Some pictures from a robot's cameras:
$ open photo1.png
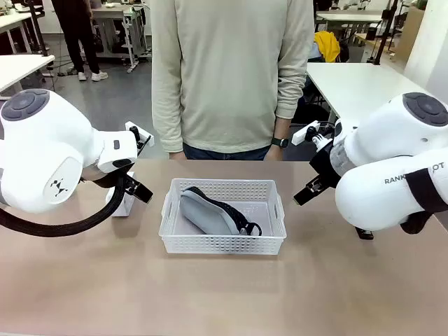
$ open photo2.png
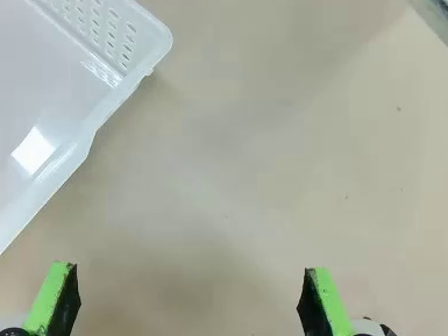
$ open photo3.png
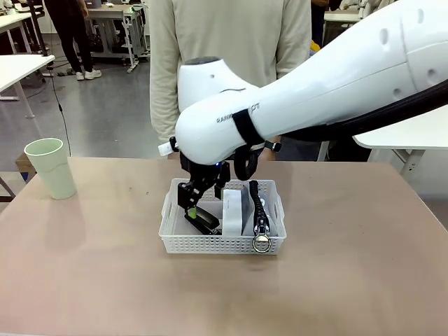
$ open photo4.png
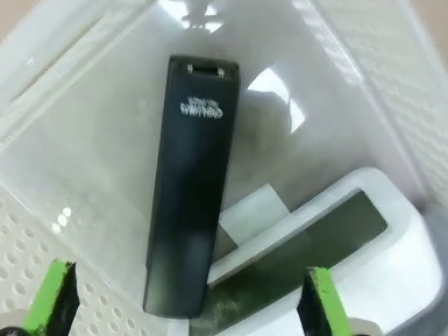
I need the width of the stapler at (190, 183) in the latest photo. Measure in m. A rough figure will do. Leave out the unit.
0.03
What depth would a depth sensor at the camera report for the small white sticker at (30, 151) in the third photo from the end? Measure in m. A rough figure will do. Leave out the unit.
0.26
